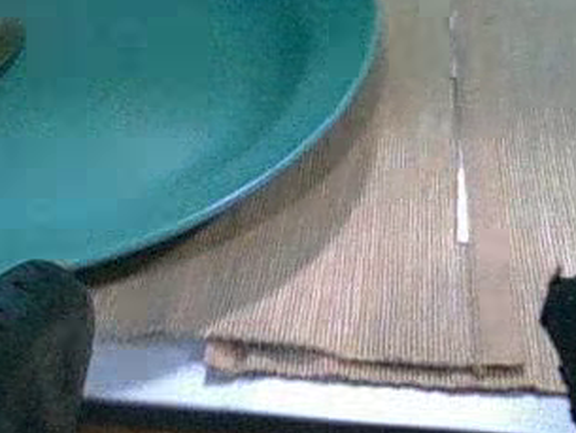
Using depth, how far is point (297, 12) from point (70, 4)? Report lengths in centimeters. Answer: Approximately 11 cm
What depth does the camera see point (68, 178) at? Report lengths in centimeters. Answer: Approximately 26 cm
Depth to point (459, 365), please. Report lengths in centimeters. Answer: Approximately 21 cm
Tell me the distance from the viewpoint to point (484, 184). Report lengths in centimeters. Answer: Approximately 25 cm
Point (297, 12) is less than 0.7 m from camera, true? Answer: Yes
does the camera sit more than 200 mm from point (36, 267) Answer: No
